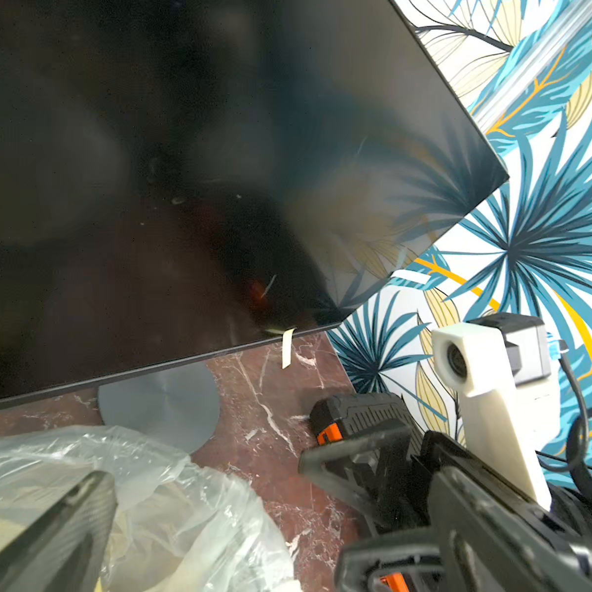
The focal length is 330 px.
* **jaw tip to the pale yellow sticky note seen at <287, 334> distance:** 43.6 cm
